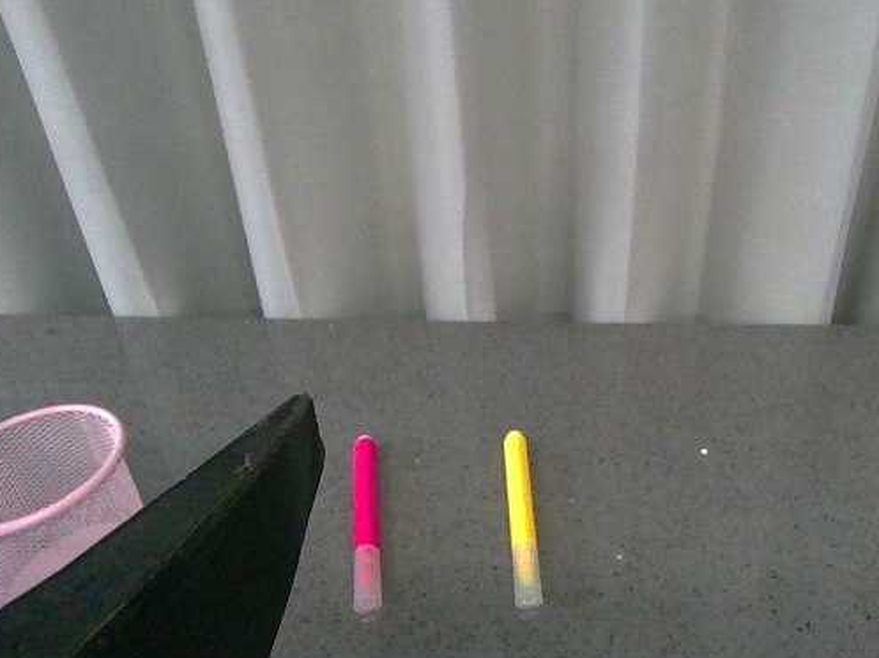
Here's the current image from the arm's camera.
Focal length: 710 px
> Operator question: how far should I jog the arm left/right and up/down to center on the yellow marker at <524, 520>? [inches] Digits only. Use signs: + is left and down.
(+0.7, +11.4)
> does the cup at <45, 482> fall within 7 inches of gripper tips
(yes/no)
No.
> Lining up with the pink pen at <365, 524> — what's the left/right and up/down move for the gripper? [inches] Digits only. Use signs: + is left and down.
(+4.6, +11.4)
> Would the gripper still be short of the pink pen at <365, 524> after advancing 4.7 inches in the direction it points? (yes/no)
Yes.
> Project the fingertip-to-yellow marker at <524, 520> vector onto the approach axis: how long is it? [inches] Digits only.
8.7
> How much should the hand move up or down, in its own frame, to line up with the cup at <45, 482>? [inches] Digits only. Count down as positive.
+9.4
